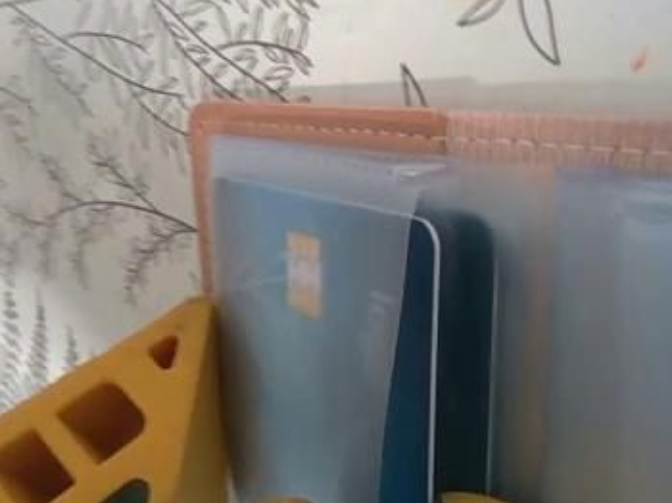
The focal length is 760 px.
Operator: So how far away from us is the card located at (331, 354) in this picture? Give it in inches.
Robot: Estimated at 4.0 in.
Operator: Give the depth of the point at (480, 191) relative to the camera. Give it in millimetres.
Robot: Looks like 86 mm.
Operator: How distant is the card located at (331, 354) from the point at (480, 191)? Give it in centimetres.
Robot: Just about 3.1 cm.
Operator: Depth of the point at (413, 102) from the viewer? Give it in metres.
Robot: Its depth is about 0.098 m.
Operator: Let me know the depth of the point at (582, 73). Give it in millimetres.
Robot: Roughly 80 mm from the viewpoint.
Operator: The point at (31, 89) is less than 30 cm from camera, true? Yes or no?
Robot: Yes.
